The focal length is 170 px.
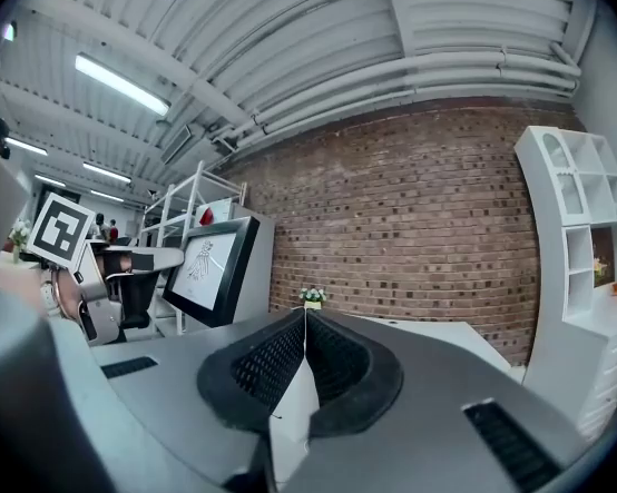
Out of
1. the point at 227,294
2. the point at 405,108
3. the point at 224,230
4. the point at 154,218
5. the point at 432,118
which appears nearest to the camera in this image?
the point at 227,294

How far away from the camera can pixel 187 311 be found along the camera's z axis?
7.15 inches

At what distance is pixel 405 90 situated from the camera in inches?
36.59

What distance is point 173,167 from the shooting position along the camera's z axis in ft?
7.598

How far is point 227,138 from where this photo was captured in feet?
5.603

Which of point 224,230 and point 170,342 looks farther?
point 224,230

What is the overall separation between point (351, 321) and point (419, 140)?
1.517 meters

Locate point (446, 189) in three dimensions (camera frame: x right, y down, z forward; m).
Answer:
(0.949, -0.371, 0.931)

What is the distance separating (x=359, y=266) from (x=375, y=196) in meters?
0.537

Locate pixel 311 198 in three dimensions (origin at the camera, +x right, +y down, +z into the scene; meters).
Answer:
(0.025, -0.424, 1.452)

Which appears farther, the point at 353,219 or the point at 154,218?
the point at 154,218

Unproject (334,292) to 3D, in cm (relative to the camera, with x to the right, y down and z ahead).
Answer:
(19.8, 34.9, 126.5)

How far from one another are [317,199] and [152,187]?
457.3cm

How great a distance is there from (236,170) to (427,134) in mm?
2255

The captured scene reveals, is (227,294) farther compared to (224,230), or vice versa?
(224,230)

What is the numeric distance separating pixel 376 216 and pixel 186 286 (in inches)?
47.36

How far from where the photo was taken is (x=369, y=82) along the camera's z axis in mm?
967

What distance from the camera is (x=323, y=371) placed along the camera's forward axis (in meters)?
0.090

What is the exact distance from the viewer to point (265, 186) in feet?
5.781

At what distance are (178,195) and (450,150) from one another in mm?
2884

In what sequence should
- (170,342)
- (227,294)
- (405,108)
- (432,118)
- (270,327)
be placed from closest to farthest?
1. (170,342)
2. (270,327)
3. (227,294)
4. (432,118)
5. (405,108)

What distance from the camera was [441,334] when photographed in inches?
27.38

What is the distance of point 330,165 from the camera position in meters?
1.390
